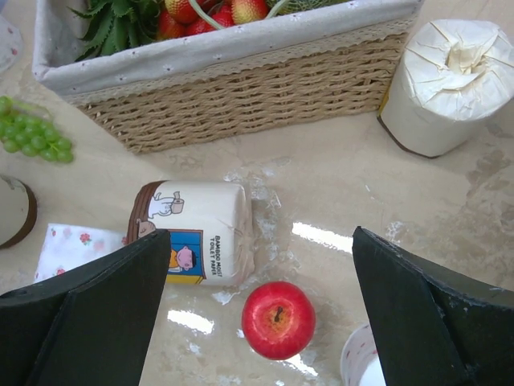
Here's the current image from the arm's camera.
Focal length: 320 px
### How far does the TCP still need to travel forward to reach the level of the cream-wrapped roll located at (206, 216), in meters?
About 0.100 meters.

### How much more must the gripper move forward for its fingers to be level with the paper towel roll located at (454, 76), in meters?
Close to 0.196 meters.

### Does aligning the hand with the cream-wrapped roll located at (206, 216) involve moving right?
no

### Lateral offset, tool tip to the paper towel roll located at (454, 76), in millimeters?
About 182 millimeters right, I think.

